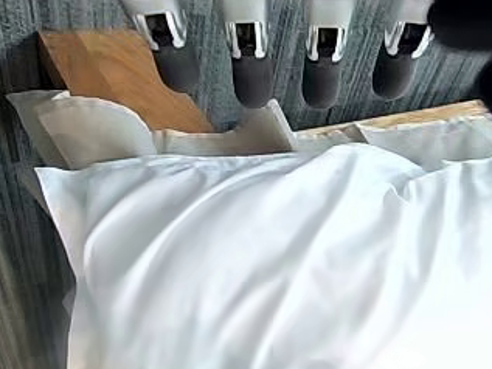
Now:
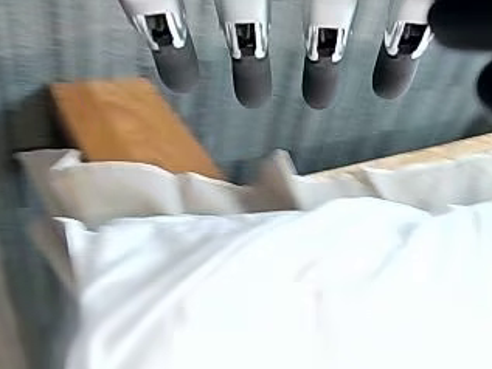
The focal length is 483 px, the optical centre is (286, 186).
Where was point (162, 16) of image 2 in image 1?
on the gripper
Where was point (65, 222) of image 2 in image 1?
moved
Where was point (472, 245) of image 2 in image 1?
[463, 193]
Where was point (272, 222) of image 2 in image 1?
[256, 161]
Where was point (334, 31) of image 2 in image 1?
on the gripper
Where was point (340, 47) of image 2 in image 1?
on the gripper
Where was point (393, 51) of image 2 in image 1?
on the gripper
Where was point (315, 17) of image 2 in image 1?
on the gripper
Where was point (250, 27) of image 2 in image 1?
on the gripper
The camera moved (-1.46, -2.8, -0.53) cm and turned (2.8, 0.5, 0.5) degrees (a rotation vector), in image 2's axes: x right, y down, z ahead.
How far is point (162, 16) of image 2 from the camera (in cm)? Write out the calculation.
Match in image 1: it moves with the camera, so can't triangulate
Depth ≈ 13.4 cm
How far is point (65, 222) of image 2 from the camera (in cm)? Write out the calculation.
Match in image 1: it moved, so can't triangulate
Depth ≈ 37.1 cm
